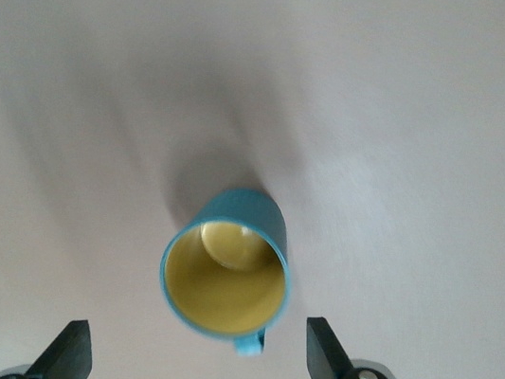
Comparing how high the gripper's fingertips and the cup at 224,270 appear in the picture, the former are lower.
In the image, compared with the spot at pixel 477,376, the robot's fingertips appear higher.
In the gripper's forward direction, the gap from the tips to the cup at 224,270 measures 13.2 cm.
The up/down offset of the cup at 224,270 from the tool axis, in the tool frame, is 2.0 cm down.
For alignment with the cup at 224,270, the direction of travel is right.
